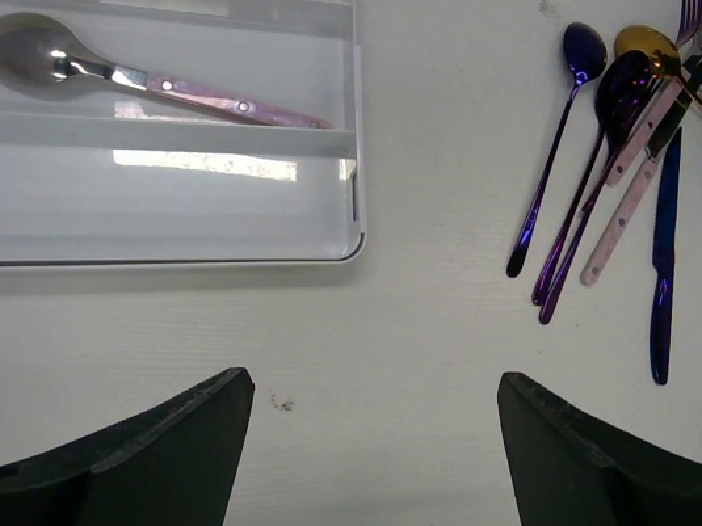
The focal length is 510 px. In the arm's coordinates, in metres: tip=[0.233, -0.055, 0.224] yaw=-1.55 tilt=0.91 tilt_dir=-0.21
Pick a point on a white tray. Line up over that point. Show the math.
White tray: at (177, 217)
Where the gripper would land: (301, 345)
Offset right in the image ≈ -0.078 m
Offset up in the image ≈ 0.083 m
Image right, in the arm's axes = (cos(yaw), sin(yaw)) = (cos(-1.55), sin(-1.55)) = (0.021, -1.000)
Image up, in the arm's axes = (-sin(yaw), cos(yaw)) = (1.000, 0.021)
Move = offset right × image right + offset up × image up = -0.078 × (0.021, -1.000) + 0.083 × (1.000, 0.021) = (0.081, 0.080) m
Target = tip + move = (0.233, -0.055) + (0.081, 0.080) = (0.314, 0.025) m
Length of the move = √(0.081² + 0.080²) = 0.114 m
Already lined up (within 0.02 m)? 0.114 ≥ 0.02, so no
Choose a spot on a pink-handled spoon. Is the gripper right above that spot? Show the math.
Pink-handled spoon: at (151, 81)
Where the gripper would land: (301, 345)
Offset right in the image ≈ -0.093 m
Offset up in the image ≈ 0.164 m
Image right, in the arm's axes = (cos(yaw), sin(yaw)) = (cos(-1.55), sin(-1.55)) = (0.021, -1.000)
Image up, in the arm's axes = (-sin(yaw), cos(yaw)) = (1.000, 0.021)
Move = offset right × image right + offset up × image up = -0.093 × (0.021, -1.000) + 0.164 × (1.000, 0.021) = (0.162, 0.096) m
Target = tip + move = (0.233, -0.055) + (0.162, 0.096) = (0.395, 0.041) m
Length of the move = √(0.162² + 0.096²) = 0.188 m
Lined up (within 0.02 m)? 0.188 ≥ 0.02, so no
